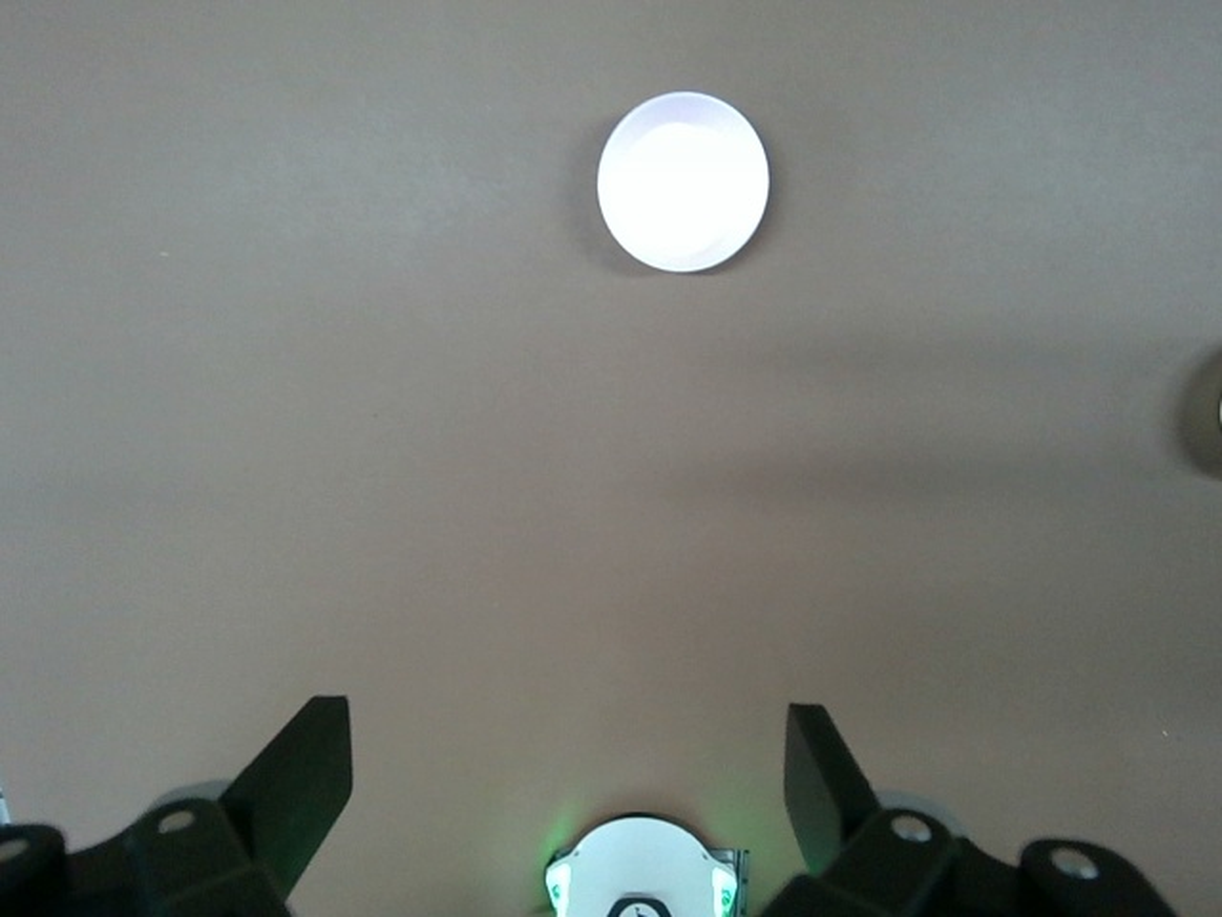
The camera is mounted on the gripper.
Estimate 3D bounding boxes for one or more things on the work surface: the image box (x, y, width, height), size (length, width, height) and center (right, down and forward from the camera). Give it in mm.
1. white round disc: [598, 92, 171, 181]; [120, 120, 25]; [53, -203, 550] mm

